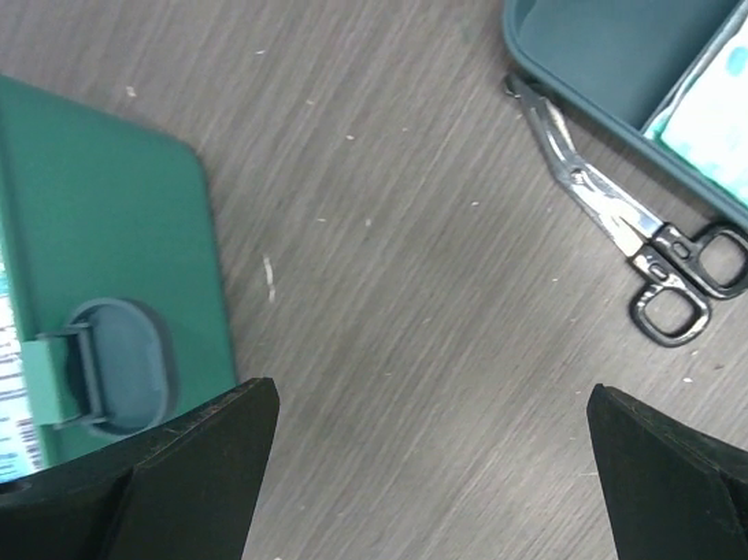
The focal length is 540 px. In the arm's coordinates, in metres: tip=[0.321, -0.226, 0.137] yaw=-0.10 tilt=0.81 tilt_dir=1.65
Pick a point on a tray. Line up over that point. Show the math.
Tray: pixel (613, 58)
Where the gripper would land: (477, 344)
Offset right in the image ≈ 0.059 m
Offset up in the image ≈ 0.132 m
Image right, in the arm's axes = (cos(yaw), sin(yaw)) = (cos(-0.10), sin(-0.10)) = (0.995, -0.100)
Image up, in the arm's axes = (-sin(yaw), cos(yaw)) = (0.100, 0.995)
Move = offset right × image right + offset up × image up = 0.059 × (0.995, -0.100) + 0.132 × (0.100, 0.995) = (0.072, 0.125) m
Target = tip + move = (0.321, -0.226) + (0.072, 0.125) = (0.393, -0.101) m
Distance to move = √(0.072² + 0.125²) = 0.144 m
Lined up already (within 0.02 m)? 0.144 ≥ 0.02, so no
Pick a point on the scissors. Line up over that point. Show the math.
Scissors: pixel (665, 256)
Where the gripper would land: (477, 344)
Offset right in the image ≈ 0.086 m
Offset up in the image ≈ 0.044 m
Image right, in the arm's axes = (cos(yaw), sin(yaw)) = (cos(-0.10), sin(-0.10)) = (0.995, -0.100)
Image up, in the arm's axes = (-sin(yaw), cos(yaw)) = (0.100, 0.995)
Move = offset right × image right + offset up × image up = 0.086 × (0.995, -0.100) + 0.044 × (0.100, 0.995) = (0.090, 0.035) m
Target = tip + move = (0.321, -0.226) + (0.090, 0.035) = (0.411, -0.191) m
Distance to move = √(0.090² + 0.035²) = 0.097 m
Lined up already (within 0.02 m)? 0.097 ≥ 0.02, so no
